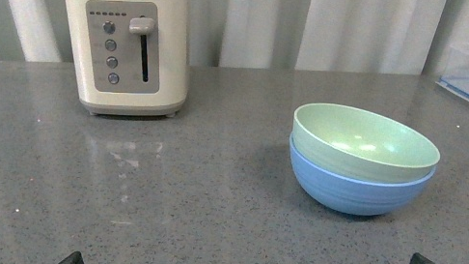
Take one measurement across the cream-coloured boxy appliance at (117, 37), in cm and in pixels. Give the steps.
Actual size ~ 14.6 cm
Opposite edges: (71, 37), (188, 38)
Size in pixels = sqrt((188 - 71)**2 + (38 - 37)**2) = 117 px
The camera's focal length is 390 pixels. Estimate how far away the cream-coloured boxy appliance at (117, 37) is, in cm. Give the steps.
Depth = focal length * actual size / size in pixels = 390 * 14.6 / 117 = 48.7 cm
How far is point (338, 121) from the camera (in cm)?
42.4
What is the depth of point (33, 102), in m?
0.589
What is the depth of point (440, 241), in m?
0.343
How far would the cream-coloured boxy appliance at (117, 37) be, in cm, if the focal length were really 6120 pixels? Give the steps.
Depth = focal length * actual size / size in pixels = 6120 * 14.6 / 117 = 763.7 cm
